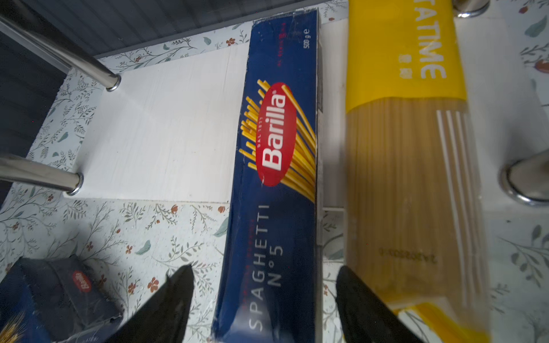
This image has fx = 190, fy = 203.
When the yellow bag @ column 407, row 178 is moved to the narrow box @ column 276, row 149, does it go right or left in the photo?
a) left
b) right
a
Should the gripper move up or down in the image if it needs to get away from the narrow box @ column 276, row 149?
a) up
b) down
b
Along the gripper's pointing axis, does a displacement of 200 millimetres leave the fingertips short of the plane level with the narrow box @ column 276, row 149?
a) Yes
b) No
b
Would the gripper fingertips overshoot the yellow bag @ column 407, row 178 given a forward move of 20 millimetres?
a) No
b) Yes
a
